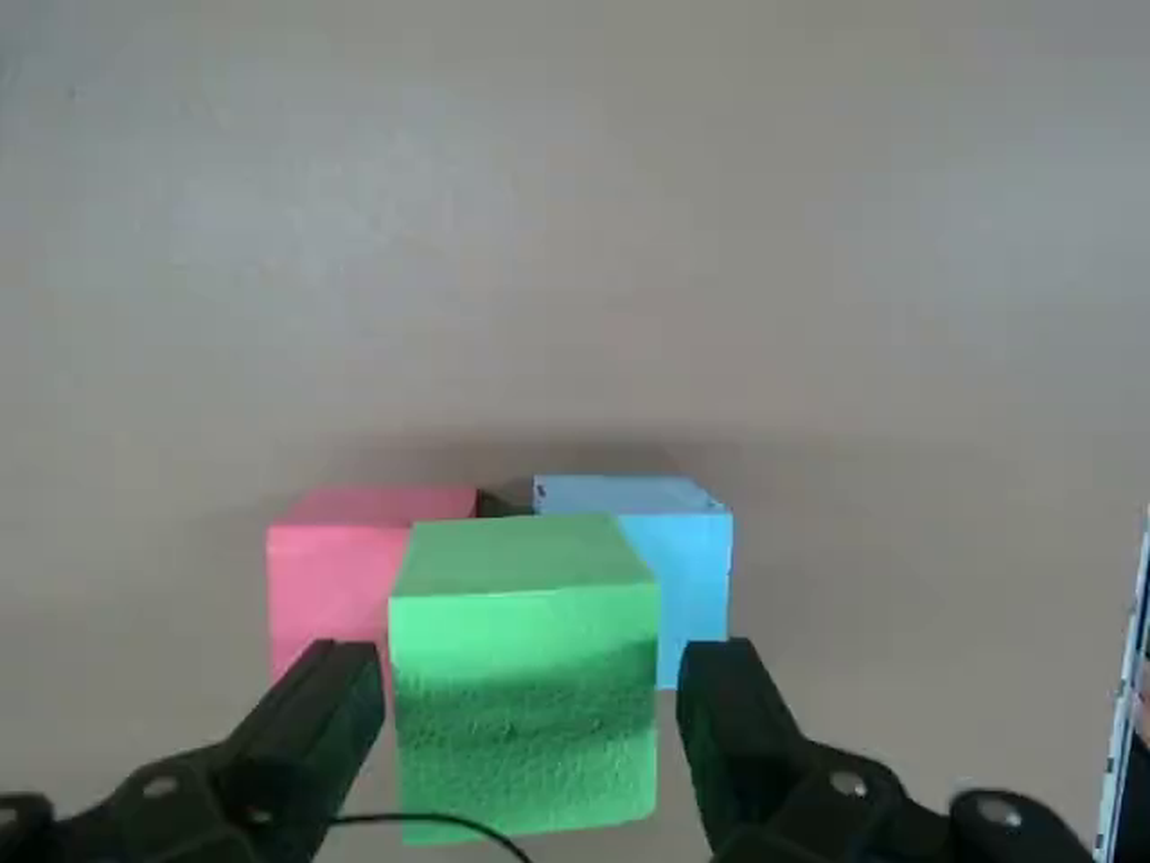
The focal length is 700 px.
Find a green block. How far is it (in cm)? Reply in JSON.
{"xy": [525, 619], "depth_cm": 15.2}
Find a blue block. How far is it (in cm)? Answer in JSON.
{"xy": [676, 525], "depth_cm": 22.0}
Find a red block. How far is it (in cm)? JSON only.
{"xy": [336, 549], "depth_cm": 20.9}
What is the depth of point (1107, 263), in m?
0.286
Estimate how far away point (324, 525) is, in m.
0.211
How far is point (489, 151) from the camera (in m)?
0.251
